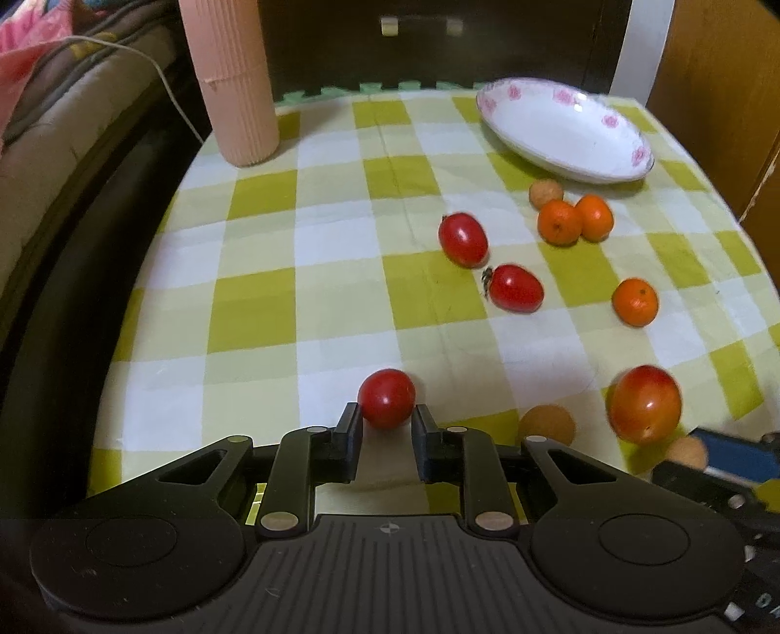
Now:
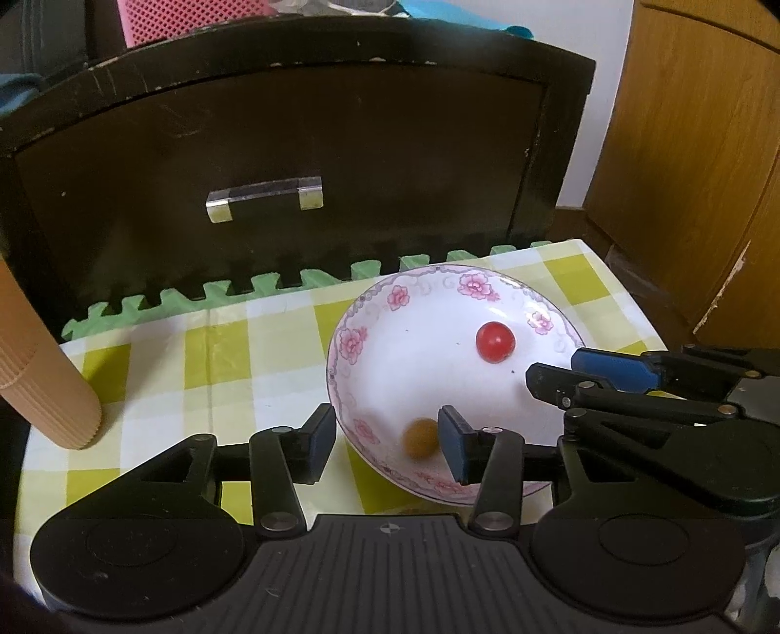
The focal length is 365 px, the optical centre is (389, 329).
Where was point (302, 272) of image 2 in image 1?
[438, 82]
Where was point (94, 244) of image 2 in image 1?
[272, 46]
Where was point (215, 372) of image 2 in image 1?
[382, 121]
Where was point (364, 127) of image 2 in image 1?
out of view
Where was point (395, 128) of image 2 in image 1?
out of view
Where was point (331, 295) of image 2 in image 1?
[463, 94]
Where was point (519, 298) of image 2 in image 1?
[594, 106]
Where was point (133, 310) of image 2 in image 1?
[297, 98]
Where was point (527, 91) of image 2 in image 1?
out of view
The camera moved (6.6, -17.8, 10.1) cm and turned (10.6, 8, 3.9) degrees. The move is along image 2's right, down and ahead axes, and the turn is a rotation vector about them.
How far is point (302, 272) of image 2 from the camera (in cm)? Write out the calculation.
Same point in image 1: (438, 82)
Lens distortion: too large to triangulate
Depth ~ 32.5 cm
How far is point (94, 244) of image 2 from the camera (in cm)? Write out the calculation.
Same point in image 1: (272, 46)
Lens distortion: too large to triangulate
Depth ~ 24.3 cm
